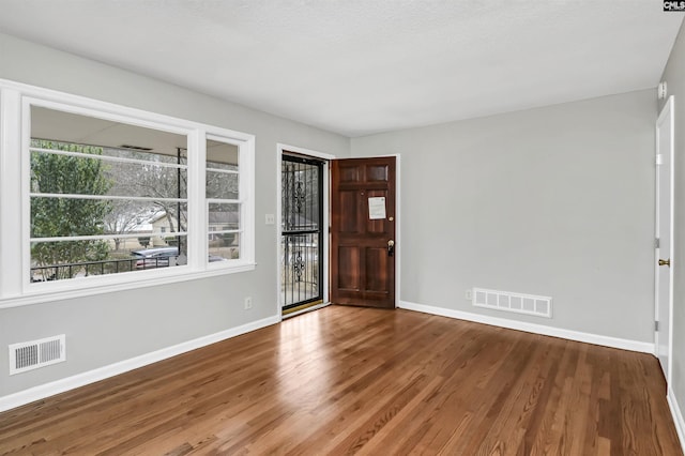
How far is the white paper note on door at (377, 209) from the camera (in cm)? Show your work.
Edge pixels: (377, 196), (377, 219)
Physical size ≈ 33.2 cm
Apparent size = 219 - 196 = 23 px
Focal length ≈ 360 px
Depth = focal length · physical size / apparent size = 360 · 33.2 / 23 = 519.7 cm
